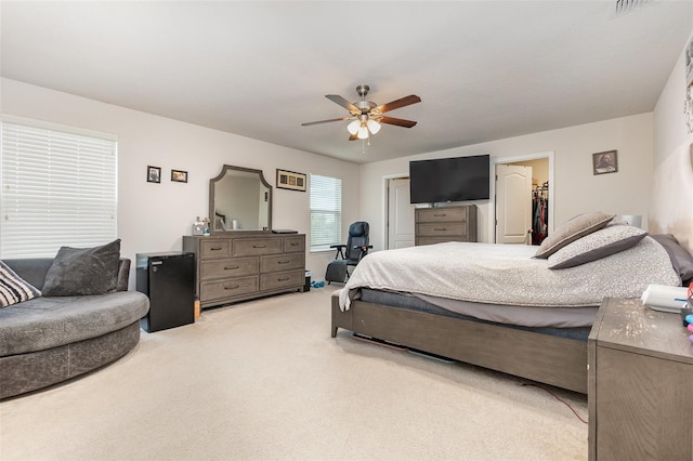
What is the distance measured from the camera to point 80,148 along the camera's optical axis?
3281 mm

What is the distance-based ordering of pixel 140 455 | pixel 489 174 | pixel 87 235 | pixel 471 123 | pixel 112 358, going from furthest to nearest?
pixel 489 174, pixel 471 123, pixel 87 235, pixel 112 358, pixel 140 455

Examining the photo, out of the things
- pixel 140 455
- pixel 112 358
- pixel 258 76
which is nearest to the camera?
pixel 140 455

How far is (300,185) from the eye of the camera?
17.9 feet

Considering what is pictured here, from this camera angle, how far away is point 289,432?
1.58 m

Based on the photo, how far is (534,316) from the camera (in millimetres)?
1913

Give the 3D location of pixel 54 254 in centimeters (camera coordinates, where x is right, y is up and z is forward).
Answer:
(-291, -24, 312)

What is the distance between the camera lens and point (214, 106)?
3.46m

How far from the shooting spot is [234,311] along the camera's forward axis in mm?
3883

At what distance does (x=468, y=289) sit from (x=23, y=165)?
412 centimetres

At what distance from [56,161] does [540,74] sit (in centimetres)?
465

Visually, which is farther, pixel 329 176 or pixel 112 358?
pixel 329 176

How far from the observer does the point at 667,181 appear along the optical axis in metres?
2.42

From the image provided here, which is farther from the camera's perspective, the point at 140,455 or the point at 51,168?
the point at 51,168

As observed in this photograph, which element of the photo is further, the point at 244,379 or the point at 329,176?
the point at 329,176

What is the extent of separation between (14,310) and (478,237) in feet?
17.4

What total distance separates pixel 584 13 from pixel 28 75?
4.36 meters

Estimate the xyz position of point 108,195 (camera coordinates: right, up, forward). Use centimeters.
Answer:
(-263, 39, 347)

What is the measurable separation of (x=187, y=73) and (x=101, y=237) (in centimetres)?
208

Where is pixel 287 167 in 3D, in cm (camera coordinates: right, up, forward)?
(-99, 106, 526)

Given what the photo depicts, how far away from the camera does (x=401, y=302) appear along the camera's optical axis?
253cm

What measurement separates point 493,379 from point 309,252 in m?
3.95

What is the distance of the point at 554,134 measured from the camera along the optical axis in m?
4.32
